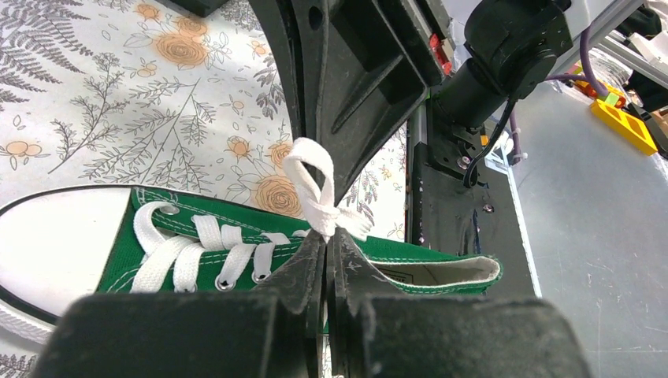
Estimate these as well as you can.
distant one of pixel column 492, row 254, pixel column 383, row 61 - pixel column 492, row 254
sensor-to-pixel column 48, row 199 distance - 16 centimeters
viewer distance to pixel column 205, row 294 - 3 centimeters
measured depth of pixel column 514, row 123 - 46 centimeters
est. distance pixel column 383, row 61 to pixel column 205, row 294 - 15 centimeters
